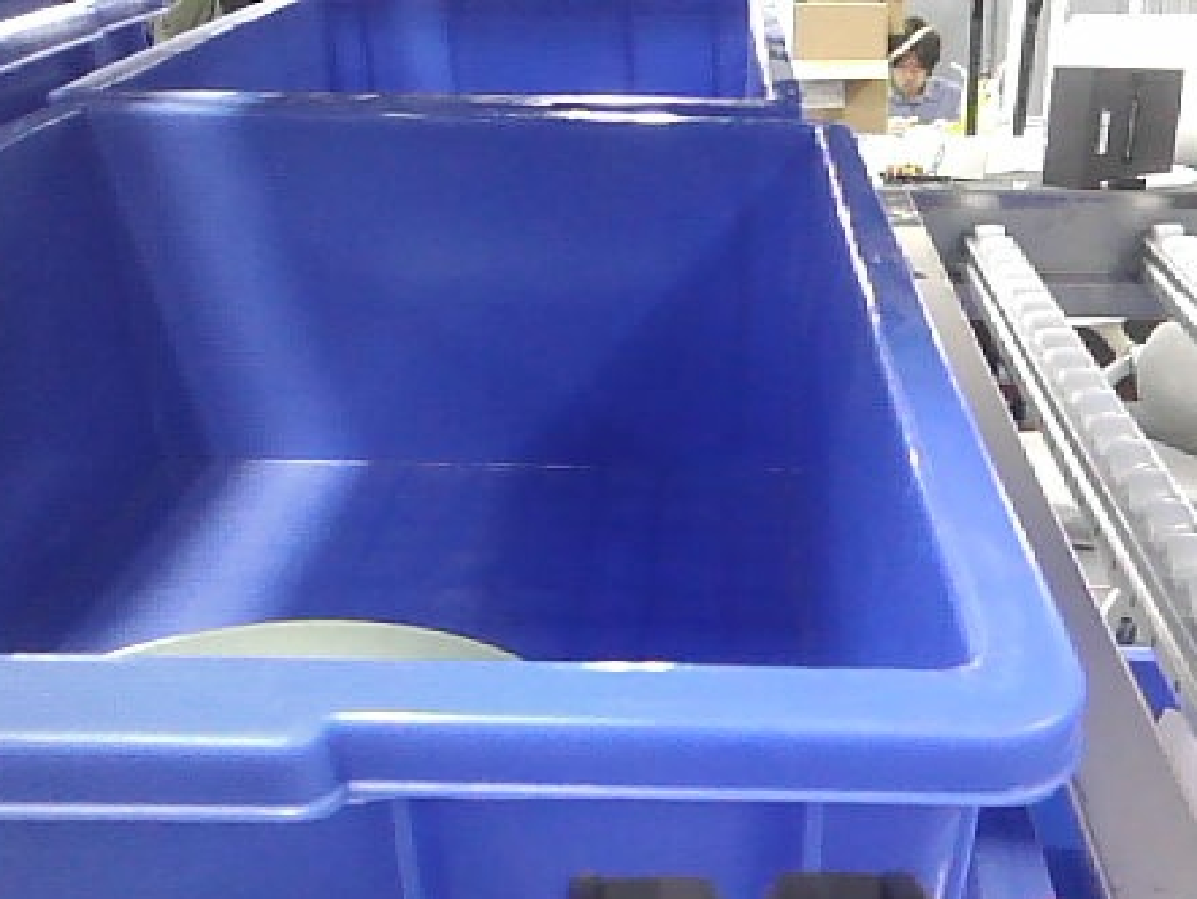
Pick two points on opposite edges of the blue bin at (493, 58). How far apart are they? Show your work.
Actual span ~ 33.8 cm
Edges: (134, 58), (784, 58)
Span in the image = 784 - 134 = 650 px
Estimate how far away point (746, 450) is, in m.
0.66
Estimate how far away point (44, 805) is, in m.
0.20
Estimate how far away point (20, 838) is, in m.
0.22
